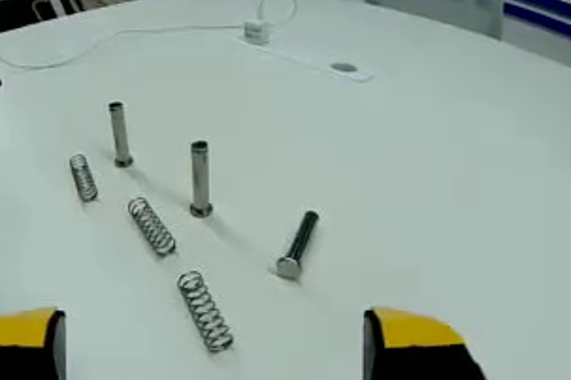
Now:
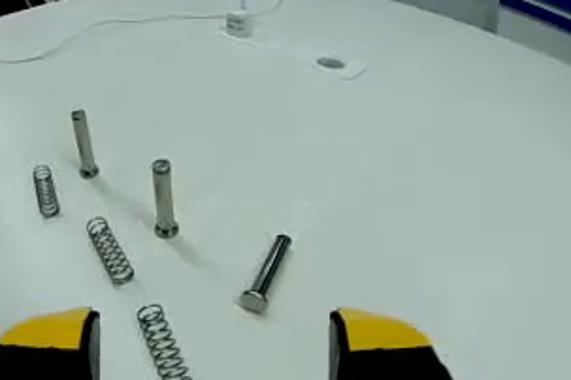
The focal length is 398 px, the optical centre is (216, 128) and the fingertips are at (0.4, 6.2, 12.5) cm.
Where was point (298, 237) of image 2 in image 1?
[324, 215]
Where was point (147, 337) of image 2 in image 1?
[188, 302]
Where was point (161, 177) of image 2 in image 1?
[199, 159]
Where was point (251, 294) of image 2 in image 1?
[286, 260]
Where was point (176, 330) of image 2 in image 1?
[215, 295]
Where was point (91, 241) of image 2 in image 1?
[132, 220]
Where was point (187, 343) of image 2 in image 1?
[225, 308]
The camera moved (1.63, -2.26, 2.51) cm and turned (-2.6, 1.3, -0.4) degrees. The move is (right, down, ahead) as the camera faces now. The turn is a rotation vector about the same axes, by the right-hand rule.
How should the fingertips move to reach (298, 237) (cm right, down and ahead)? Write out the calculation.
In image 1: (324, 215)
Lens distortion: small
With the camera's turn undone = (324, 215) rotated by (2.6, -1.3, 0.4) degrees = (313, 197)
Disparity in y = 197 - 237 = -40 px
Pixels from centre = 197 - 128 = 69 px
Depth = (focal length * move down - pixels from centre * move ahead) / disparity = (398 * (-2.26) - 69 * 2.51) / (-40) = (-899.48 - 173.19) / (-40) = -1072.67 / (-40) = 26.8 cm
Right of the camera ≈ 5.7 cm
Down from the camera ≈ 7.7 cm
From the fingertips = (right, down, depth) - fingertips = (5.7, 7.7, 26.8) - (0.4, 6.2, 12.5) = (5.3, 1.5, 14.3) cm
If I closed now, would that point be between the fingertips? no
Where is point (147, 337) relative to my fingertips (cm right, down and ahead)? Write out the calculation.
In image 1: (188, 302)
Lens distortion: too large to triangulate
Depth by eye ≈ 19.6 cm
Right of the camera ≈ -3.8 cm
Down from the camera ≈ 11.6 cm
From the fingertips = (right, down, depth) - fingertips = (-3.8, 11.6, 19.6) - (0.4, 6.2, 12.5) = (-4.2, 5.4, 7.1) cm
If I closed now, would that point be between the fingertips? no
